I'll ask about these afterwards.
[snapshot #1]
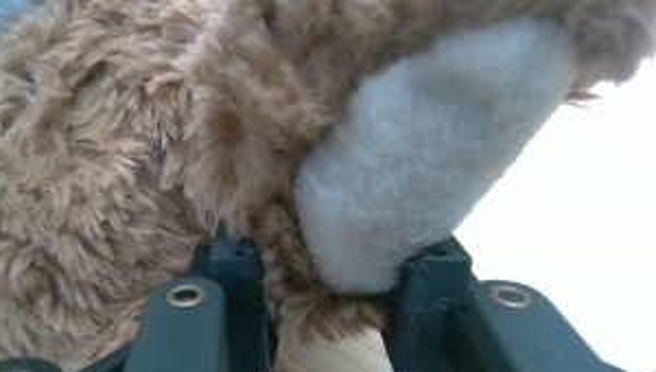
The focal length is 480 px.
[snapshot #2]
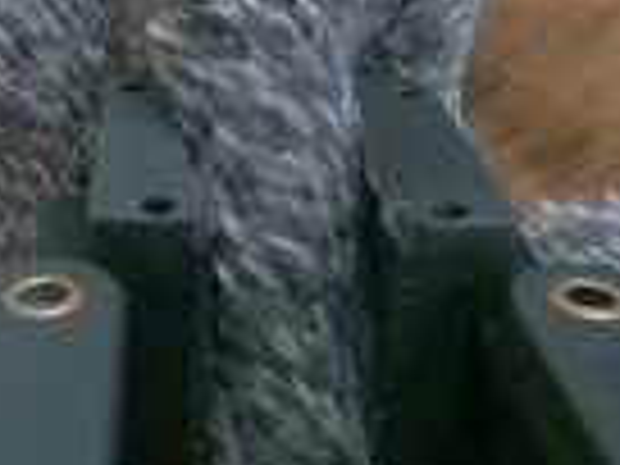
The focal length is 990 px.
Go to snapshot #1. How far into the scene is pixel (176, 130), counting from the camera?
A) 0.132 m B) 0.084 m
B
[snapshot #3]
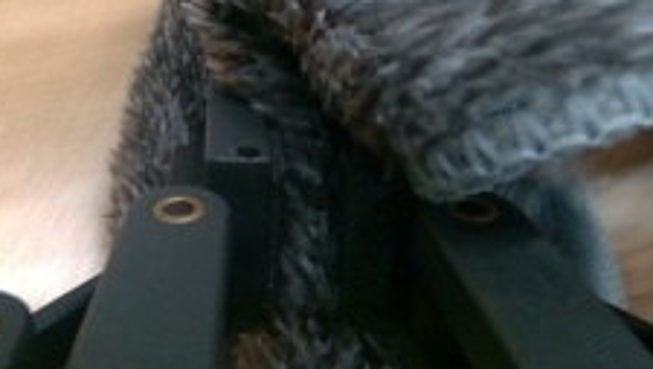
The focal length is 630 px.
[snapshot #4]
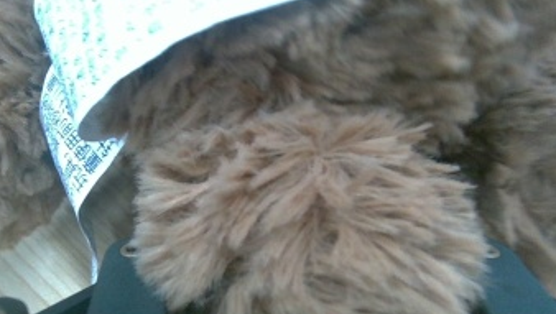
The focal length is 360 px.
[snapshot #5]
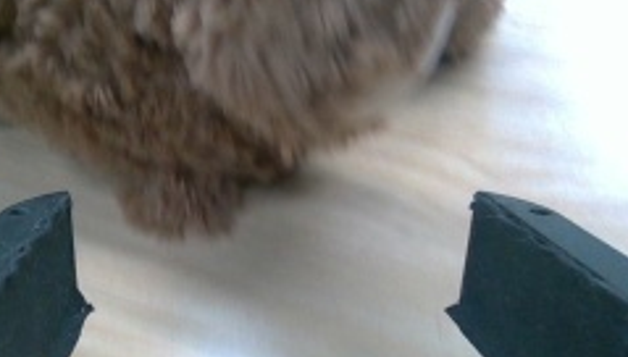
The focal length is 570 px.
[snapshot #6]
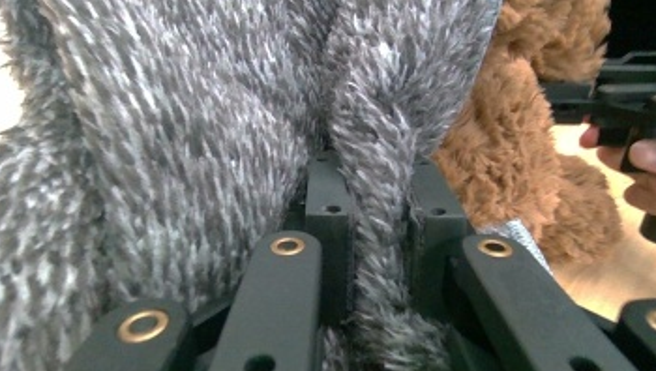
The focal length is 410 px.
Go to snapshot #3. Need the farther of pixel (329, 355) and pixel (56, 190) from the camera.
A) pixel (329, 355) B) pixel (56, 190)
B
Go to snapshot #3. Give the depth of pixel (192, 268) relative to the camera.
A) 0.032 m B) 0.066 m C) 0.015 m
B
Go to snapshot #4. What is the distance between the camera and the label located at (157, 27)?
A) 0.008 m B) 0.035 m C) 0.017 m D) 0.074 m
D
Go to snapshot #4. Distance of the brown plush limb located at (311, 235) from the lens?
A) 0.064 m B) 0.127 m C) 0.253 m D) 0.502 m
A
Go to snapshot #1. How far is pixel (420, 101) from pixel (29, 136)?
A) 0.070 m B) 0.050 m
A
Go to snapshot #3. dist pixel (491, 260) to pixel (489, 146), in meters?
0.013 m.
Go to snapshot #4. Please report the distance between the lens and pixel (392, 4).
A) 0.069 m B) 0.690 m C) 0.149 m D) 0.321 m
A
